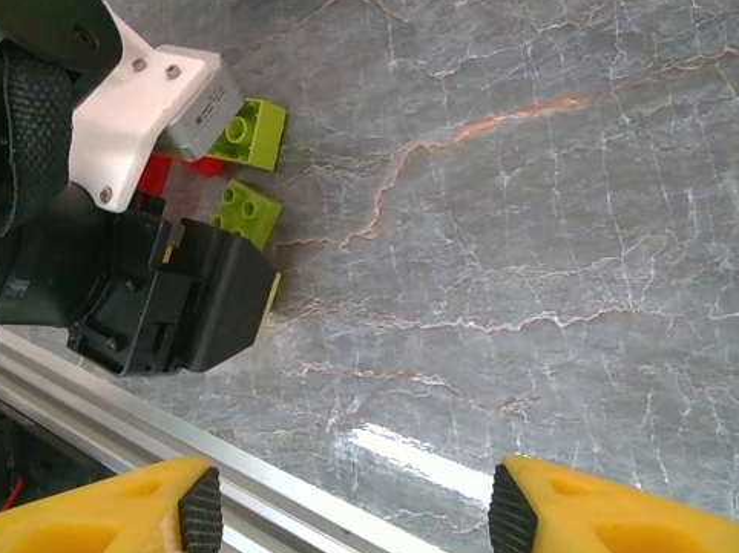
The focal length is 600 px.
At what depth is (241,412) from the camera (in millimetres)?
313

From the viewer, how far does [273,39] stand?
31.1cm

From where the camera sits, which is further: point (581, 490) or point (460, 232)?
point (460, 232)

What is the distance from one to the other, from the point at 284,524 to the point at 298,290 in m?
0.12

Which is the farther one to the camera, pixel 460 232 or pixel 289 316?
pixel 289 316

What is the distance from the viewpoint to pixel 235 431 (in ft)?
1.03

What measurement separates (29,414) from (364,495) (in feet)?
0.88

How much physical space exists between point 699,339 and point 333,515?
0.18 m

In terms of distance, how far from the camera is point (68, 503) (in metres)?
0.07

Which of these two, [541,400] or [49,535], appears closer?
[49,535]

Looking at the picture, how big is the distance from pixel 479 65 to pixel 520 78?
0.78 inches

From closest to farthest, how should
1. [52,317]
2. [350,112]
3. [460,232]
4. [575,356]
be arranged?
[52,317]
[575,356]
[460,232]
[350,112]

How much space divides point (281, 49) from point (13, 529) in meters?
0.28

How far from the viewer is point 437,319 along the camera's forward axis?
259mm

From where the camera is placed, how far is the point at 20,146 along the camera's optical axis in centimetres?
13.8

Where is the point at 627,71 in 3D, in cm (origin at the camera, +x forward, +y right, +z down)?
(22.4, 9.7, -7.7)

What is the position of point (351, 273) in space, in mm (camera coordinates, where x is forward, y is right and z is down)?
(282, -8, -2)

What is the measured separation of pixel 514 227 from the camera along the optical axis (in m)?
0.24

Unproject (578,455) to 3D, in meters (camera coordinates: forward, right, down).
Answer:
(0.229, 0.079, 0.067)

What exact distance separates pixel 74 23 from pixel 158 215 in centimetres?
10.9

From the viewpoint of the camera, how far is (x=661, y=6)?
8.62 inches

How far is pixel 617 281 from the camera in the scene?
22.4cm

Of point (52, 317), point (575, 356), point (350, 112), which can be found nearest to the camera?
point (52, 317)
